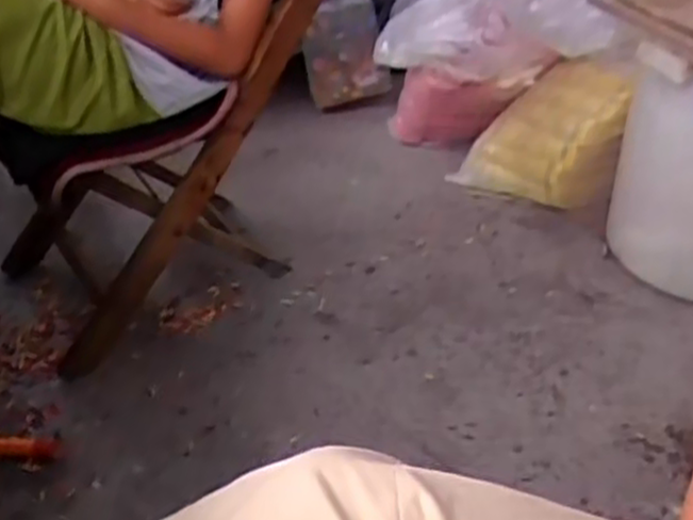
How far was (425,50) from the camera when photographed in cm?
145.6

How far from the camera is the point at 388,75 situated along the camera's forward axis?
1.679 meters

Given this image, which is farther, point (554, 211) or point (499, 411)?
point (554, 211)

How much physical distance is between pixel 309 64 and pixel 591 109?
57.0 cm

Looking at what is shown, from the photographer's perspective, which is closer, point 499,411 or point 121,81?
point 121,81

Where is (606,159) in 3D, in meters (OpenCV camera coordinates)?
(0.463, -0.179, 1.472)

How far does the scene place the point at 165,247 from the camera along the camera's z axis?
1.264 meters

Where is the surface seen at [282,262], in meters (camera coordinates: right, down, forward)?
(-0.108, 0.004, 1.384)

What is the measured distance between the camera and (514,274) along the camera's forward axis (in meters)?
1.421

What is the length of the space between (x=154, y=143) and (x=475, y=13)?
633 mm

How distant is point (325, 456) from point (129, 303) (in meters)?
0.843

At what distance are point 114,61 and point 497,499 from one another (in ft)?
2.624

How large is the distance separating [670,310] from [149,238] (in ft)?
2.804

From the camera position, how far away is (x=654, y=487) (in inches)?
43.54

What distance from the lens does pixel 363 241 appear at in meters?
1.473

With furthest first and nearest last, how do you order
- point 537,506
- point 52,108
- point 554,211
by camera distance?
1. point 554,211
2. point 52,108
3. point 537,506

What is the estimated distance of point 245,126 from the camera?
113.5 cm

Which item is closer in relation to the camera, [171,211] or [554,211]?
[171,211]

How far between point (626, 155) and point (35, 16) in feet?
3.059

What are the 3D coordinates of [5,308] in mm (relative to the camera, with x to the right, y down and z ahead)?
(-567, 81, 1357)

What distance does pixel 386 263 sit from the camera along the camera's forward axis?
1.424 m

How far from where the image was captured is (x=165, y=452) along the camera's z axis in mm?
1162

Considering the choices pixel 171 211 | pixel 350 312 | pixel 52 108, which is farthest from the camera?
pixel 350 312
